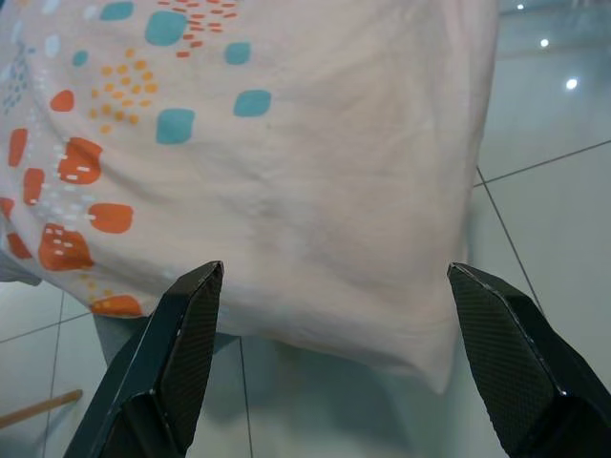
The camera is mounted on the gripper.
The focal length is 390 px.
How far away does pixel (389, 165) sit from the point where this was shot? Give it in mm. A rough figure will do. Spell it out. Two hundred twenty-seven millimetres.
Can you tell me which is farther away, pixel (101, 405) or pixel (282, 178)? Pixel (282, 178).
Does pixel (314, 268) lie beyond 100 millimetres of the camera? Yes.
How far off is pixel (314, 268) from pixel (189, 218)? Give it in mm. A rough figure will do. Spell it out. Eighty-five millimetres.
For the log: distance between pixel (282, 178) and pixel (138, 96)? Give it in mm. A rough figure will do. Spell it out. One hundred twenty-three millimetres.
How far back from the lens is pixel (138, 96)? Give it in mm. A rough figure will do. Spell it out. Two hundred sixty-nine millimetres.
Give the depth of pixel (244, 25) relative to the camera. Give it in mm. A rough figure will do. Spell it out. Two hundred sixty-nine millimetres.
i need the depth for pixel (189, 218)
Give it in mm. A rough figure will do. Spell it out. Two hundred forty-two millimetres.
